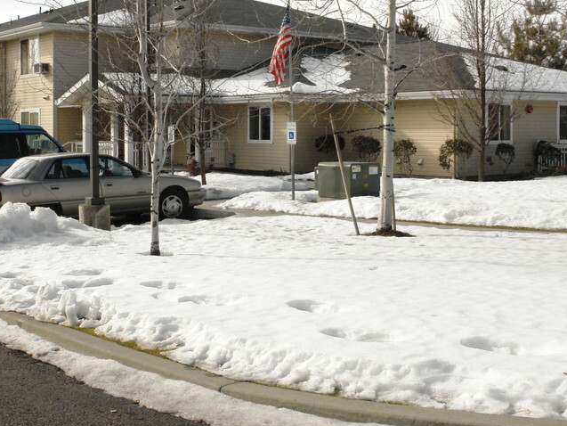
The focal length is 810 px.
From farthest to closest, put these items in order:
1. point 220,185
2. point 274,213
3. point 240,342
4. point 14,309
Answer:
point 220,185, point 274,213, point 14,309, point 240,342

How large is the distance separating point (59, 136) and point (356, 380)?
1136 inches

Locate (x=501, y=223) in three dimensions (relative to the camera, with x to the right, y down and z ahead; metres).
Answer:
(4.16, 0.18, 15.80)

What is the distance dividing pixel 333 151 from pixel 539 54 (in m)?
25.2

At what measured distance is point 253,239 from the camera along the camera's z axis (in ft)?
39.1

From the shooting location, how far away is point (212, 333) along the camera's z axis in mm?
6461

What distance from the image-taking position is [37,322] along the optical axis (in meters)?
7.33

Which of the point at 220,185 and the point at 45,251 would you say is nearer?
the point at 45,251

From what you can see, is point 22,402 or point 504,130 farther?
point 504,130

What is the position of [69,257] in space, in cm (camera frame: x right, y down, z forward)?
(-263, 54, 983)

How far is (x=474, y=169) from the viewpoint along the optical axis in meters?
26.6

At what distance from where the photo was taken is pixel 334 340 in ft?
20.3

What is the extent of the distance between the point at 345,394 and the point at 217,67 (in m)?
26.8

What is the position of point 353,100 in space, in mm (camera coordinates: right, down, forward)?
(1268, -2050, 14623)

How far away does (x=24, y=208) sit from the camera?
11867 mm

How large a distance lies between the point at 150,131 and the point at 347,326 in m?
14.2

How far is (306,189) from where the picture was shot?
22900mm

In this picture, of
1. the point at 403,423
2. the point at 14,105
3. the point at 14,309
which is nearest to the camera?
the point at 403,423

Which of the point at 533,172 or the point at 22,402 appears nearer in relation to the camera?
the point at 22,402

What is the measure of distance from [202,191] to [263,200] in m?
2.35

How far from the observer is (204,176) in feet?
76.0

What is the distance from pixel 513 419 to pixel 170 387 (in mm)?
2276

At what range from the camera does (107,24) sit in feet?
73.8
